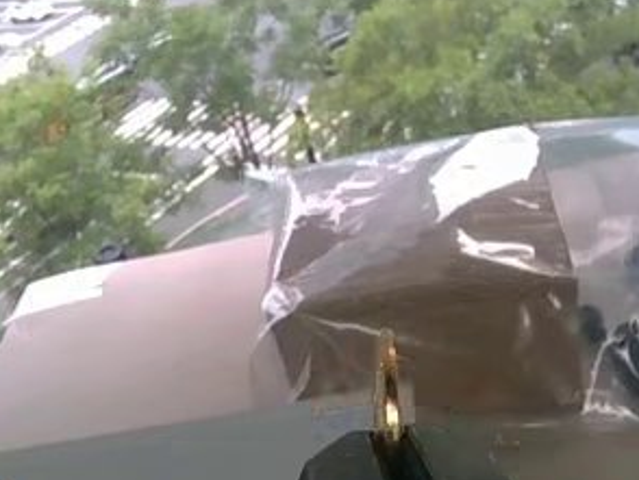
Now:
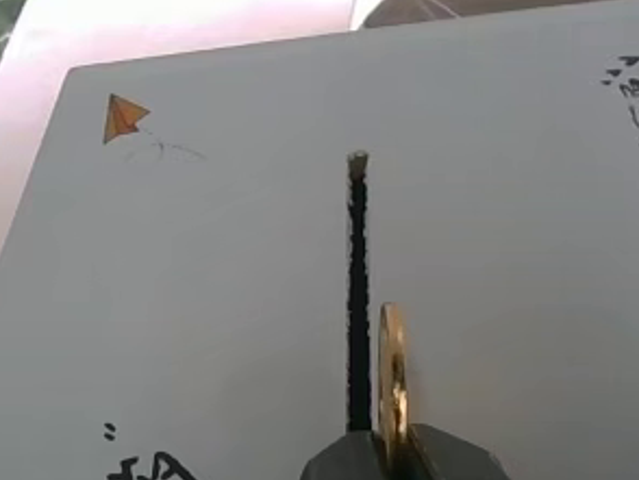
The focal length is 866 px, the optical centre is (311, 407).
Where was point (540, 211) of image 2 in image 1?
out of view
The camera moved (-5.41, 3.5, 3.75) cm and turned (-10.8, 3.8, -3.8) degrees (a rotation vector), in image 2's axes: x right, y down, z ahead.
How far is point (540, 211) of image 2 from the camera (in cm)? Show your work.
Match in image 1: out of view, so can't triangulate
Depth ≈ 12.5 cm
